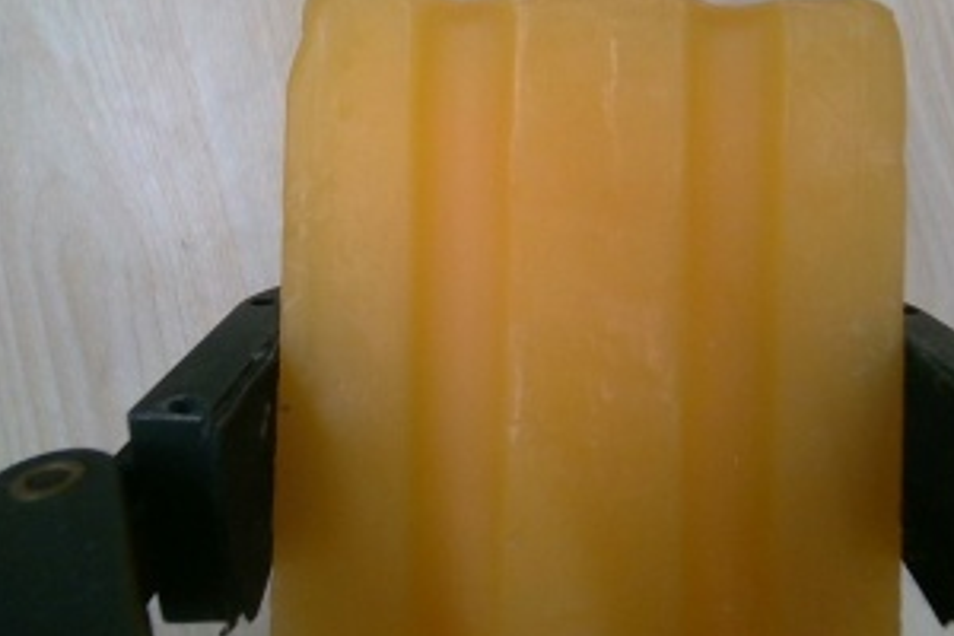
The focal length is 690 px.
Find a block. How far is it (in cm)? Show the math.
Position in the image: (593, 319)
Endpoints: (280, 316), (900, 323)
Size in the image = √((900 - 280)² + (323 - 316)²) = 620 px
Real size ≈ 6.7 cm
Distance = focal length · real size / size in the image = 690 · 6.7 / 620 = 7.5 cm
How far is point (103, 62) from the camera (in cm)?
16.2
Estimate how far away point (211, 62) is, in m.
0.16
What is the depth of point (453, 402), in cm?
7.4
